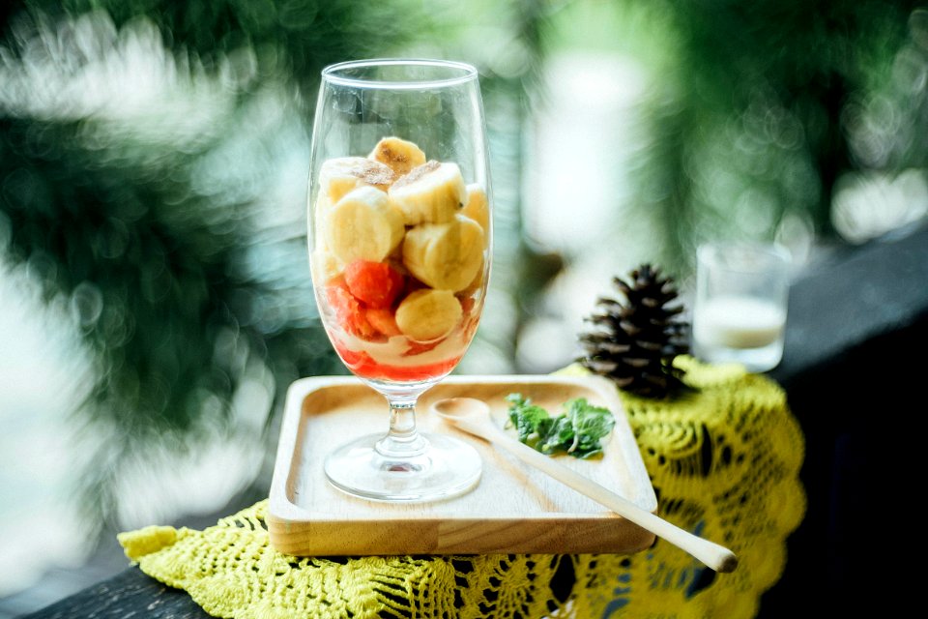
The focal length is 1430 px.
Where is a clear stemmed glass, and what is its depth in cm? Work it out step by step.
Location: (401, 256)
Opposite edges: (397, 59), (405, 500)
Apparent size = sqrt((405 - 397)^2 + (500 - 59)^2) = 441 px
True size ≈ 17.8 cm
Distance = focal length * true size / apparent size = 1430 * 17.8 / 441 = 57.7 cm
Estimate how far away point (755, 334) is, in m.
0.738
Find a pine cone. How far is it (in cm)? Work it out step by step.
Location: (639, 336)
Opposite edges: (636, 394), (642, 264)
Apparent size = sqrt((642 - 636)^2 + (394 - 264)^2) = 130 px
True size ≈ 6.5 cm
Distance = focal length * true size / apparent size = 1430 * 6.5 / 130 = 71.5 cm
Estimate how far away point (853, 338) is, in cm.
76.1
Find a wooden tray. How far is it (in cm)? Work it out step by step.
Location: (470, 515)
Opposite edges: (275, 474), (652, 488)
Apparent size = sqrt((652 - 275)^2 + (488 - 474)^2) = 377 px
True size ≈ 15.6 cm
Distance = focal length * true size / apparent size = 1430 * 15.6 / 377 = 59.2 cm
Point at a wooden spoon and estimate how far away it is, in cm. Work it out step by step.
Location: (620, 505)
Opposite edges: (434, 403), (733, 569)
Apparent size = sqrt((733 - 434)^2 + (569 - 403)^2) = 342 px
True size ≈ 13.9 cm
Distance = focal length * true size / apparent size = 1430 * 13.9 / 342 = 58.1 cm
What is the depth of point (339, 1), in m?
0.897
